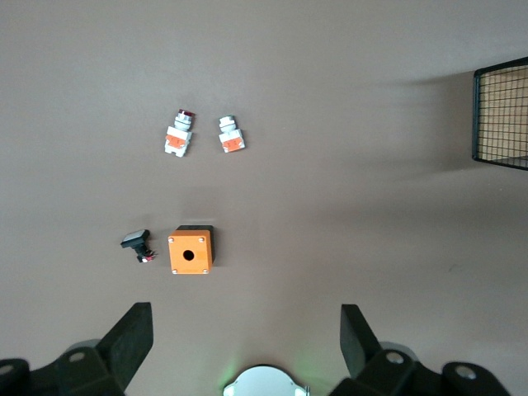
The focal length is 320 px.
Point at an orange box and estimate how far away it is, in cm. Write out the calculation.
Pixel: (191, 242)
Edge pixels: (169, 249), (214, 249)
Span in the image = 214 - 169 = 45 px
True span ≈ 8.3 cm
Distance from the camera = focal length · true span / span in the image = 320 · 8.3 / 45 = 59.0 cm
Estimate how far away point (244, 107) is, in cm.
58.8
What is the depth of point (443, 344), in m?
0.691
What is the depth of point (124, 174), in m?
0.630
